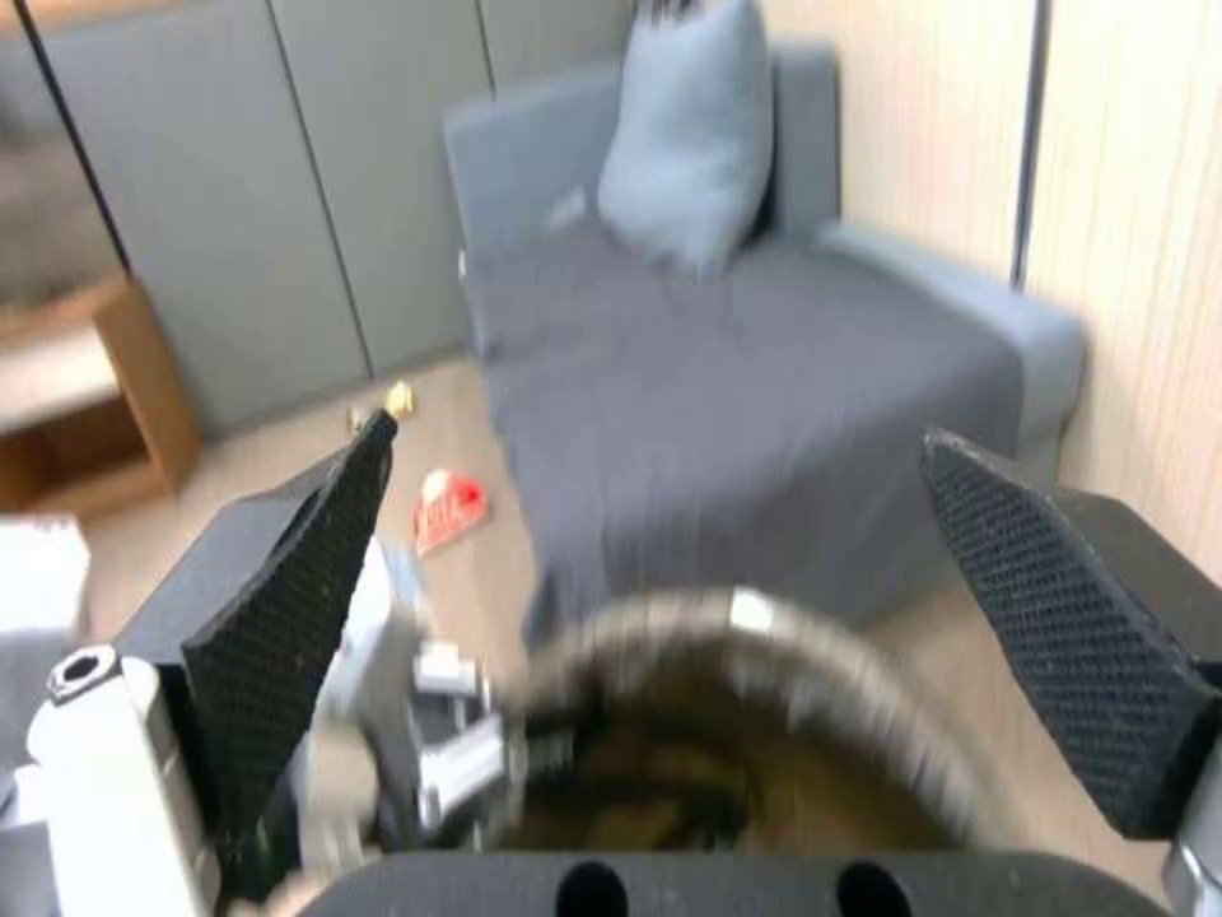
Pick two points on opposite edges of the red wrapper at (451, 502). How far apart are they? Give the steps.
Real size ≈ 16.6 cm
Edge pixels: (412, 522), (482, 487)
Size in pixels = √((482 − 412)² + (522 − 487)²) = 78 px
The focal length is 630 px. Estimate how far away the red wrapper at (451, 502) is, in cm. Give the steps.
Depth = focal length × real size / size in pixels = 630 × 16.6 / 78 = 134.1 cm
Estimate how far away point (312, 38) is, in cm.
153.2
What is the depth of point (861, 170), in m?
1.224
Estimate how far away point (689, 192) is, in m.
1.243
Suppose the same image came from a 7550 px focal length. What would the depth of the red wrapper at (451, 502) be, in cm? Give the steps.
Depth = focal length × real size / size in pixels = 7550 × 16.6 / 78 = 1606.8 cm
